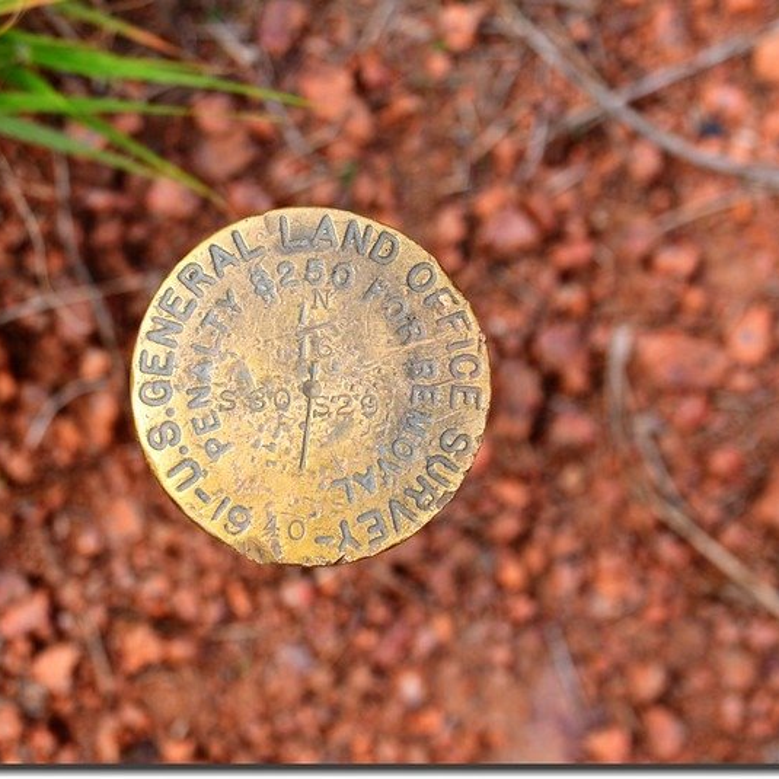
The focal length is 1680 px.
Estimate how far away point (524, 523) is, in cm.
38.4
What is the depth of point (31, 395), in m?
0.37
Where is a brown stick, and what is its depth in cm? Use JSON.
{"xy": [685, 520], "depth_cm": 38.7}
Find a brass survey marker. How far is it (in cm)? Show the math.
Location: (310, 386)
Opposite edges: (182, 261), (439, 508)
Size in the image = √((439 - 182)² + (508 - 261)²) = 356 px
Physical size ≈ 6.3 cm
Distance = focal length × physical size / size in the image = 1680 × 6.3 / 356 = 29.7 cm
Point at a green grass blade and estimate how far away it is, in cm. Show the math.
Location: (128, 66)
Opposite edges: (6, 40), (303, 101)
Size in the image = √((303 - 6)² + (101 - 40)²) = 303 px
Physical size ≈ 6.3 cm
Distance = focal length × physical size / size in the image = 1680 × 6.3 / 303 = 34.9 cm
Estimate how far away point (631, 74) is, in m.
0.39
